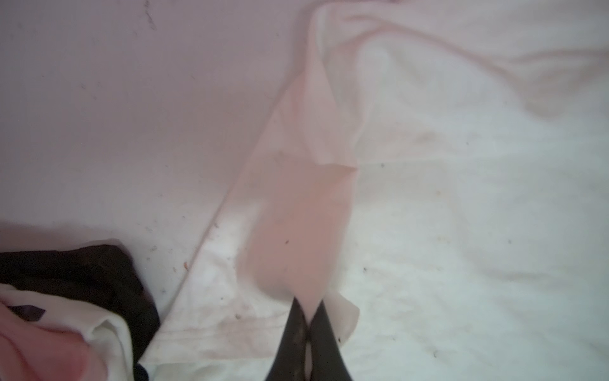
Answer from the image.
[request] What distance separates the spot at pixel x=125, y=225 from the camera?
[reply] about 197 mm
[request] What's the straight distance from the spot at pixel x=125, y=225 over to the spot at pixel x=357, y=132?
[reply] about 220 mm
[request] How far into the scene is the spot at pixel x=282, y=101, counting from the camera?
[reply] about 164 mm
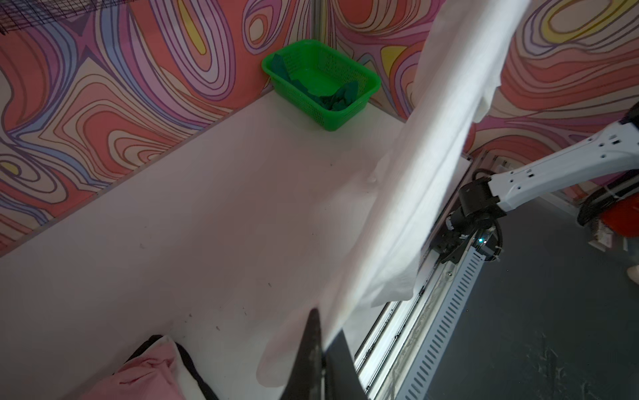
[request] What distance separates the spot at pixel x=583, y=104 from the camera?
[reply] about 524 mm
[request] What's the straight distance from the spot at pixel x=539, y=83 over to the spot at pixel x=91, y=281?
[reply] about 1123 mm
[request] How far into the scene is the spot at pixel x=302, y=374, counting from the camera?
[reply] about 62 mm
